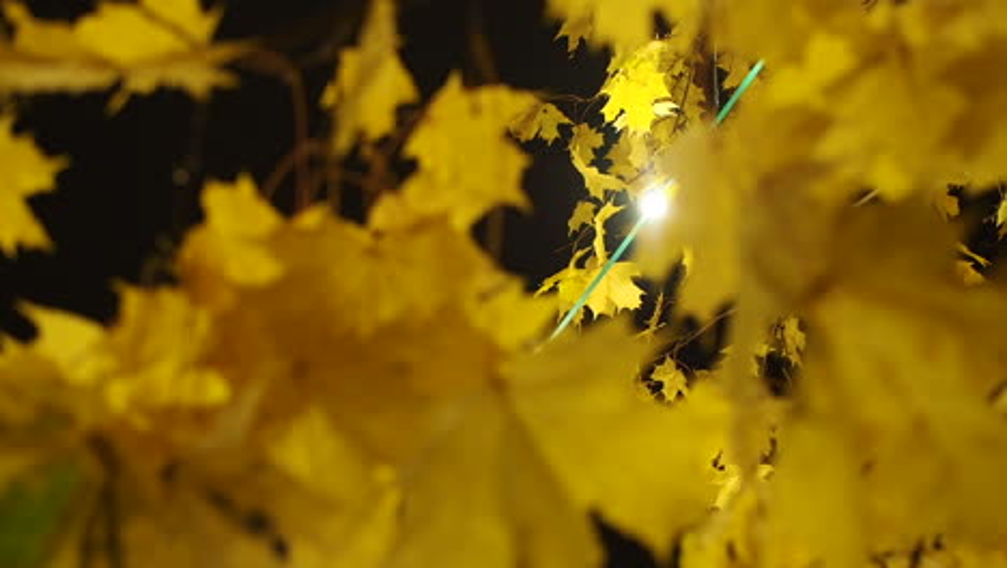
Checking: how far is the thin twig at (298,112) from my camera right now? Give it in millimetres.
around 581 mm
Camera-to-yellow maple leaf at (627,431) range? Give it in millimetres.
around 557 mm
